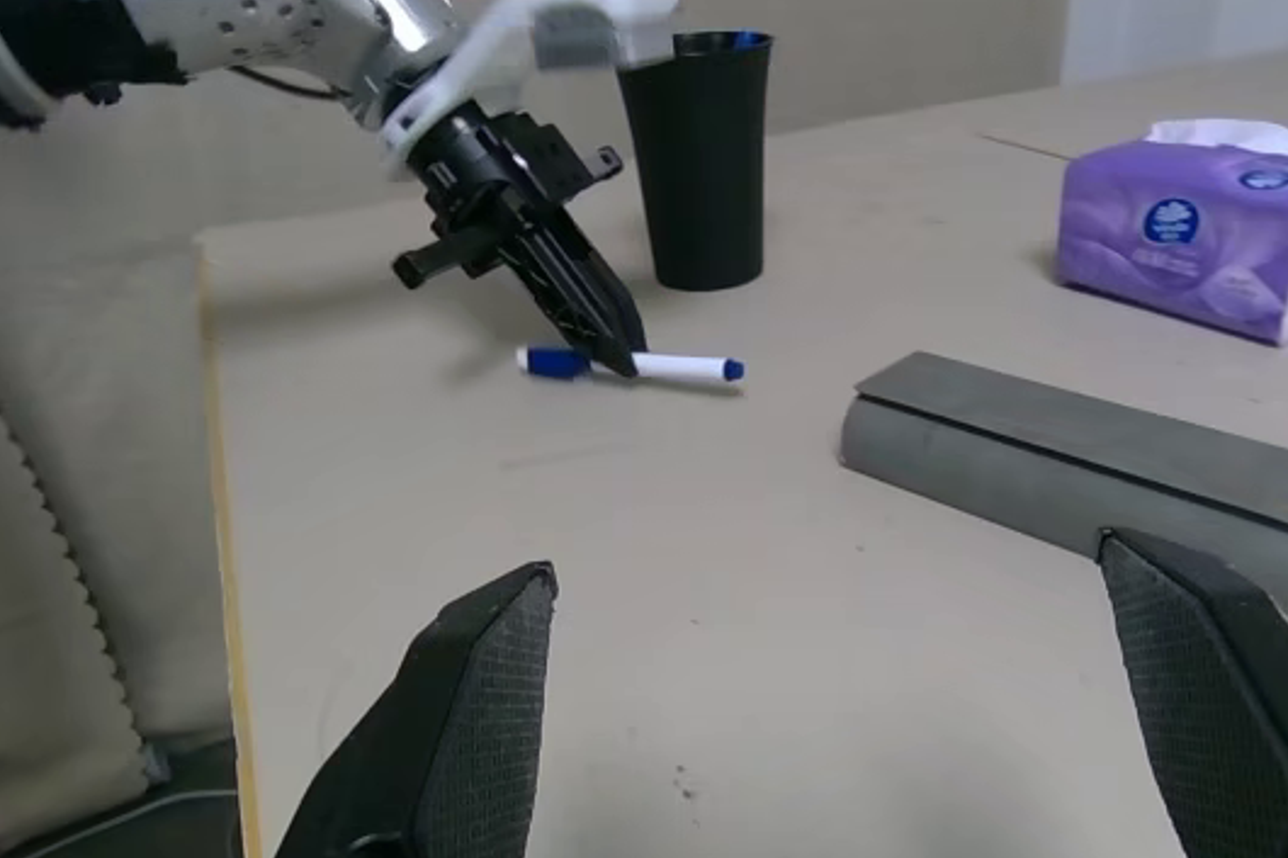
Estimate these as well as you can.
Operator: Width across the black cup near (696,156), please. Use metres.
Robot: 0.064 m
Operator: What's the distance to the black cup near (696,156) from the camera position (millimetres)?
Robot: 470 mm
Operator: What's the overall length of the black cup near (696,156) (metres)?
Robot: 0.131 m
